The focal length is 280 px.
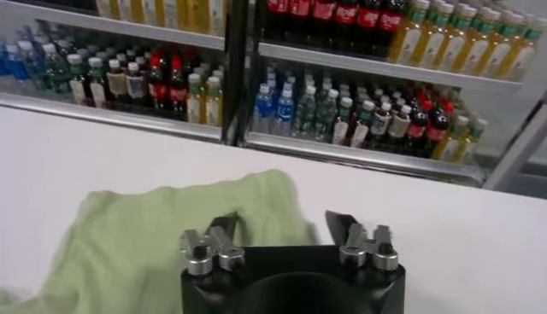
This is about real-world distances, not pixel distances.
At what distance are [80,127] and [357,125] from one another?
91.0 centimetres

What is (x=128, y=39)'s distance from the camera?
1.160 meters

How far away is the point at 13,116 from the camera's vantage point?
11.35 inches

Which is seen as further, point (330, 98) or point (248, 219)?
point (330, 98)

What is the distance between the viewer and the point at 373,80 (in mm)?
1175

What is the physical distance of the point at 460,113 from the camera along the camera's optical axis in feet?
3.405

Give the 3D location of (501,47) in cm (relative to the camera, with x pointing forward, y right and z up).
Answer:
(87.7, 70.0, 35.4)

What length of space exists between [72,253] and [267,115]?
897mm

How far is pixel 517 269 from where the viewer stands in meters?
0.226

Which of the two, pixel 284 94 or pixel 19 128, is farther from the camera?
pixel 284 94

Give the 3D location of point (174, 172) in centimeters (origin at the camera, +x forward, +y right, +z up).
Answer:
(25.7, -9.3, -1.1)

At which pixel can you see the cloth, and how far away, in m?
(153, 239), 0.210 m

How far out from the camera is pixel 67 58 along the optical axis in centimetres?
101.7

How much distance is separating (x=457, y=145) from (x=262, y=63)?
79.9 centimetres

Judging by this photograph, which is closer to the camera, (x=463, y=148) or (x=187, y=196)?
(x=187, y=196)

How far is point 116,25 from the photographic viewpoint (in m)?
0.895

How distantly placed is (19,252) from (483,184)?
3.944ft

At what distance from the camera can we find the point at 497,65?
2.990 feet
